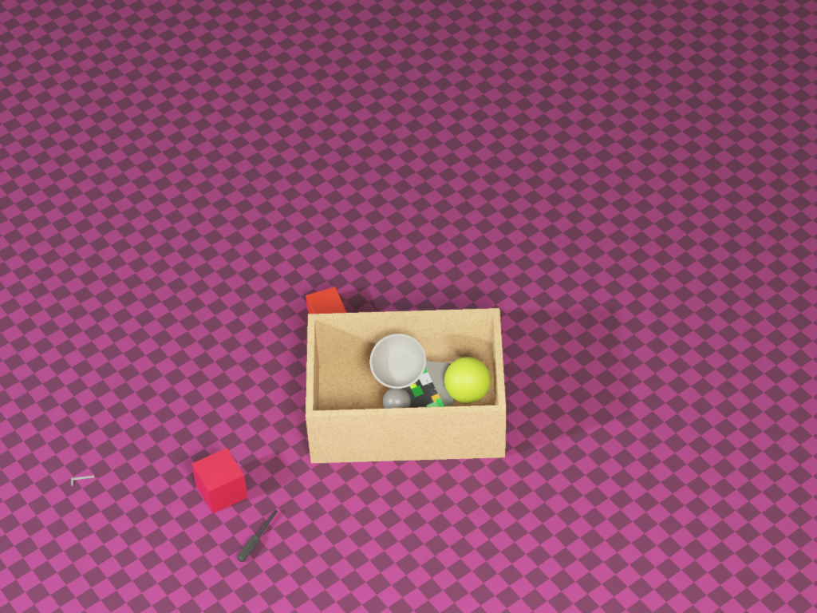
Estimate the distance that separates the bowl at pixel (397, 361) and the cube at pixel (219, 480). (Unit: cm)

33 centimetres

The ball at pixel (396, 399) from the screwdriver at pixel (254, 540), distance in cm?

30 centimetres

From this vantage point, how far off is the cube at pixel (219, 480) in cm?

281 centimetres

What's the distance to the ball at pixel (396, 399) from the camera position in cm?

286 centimetres

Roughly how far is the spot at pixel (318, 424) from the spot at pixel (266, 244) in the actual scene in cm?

48 centimetres

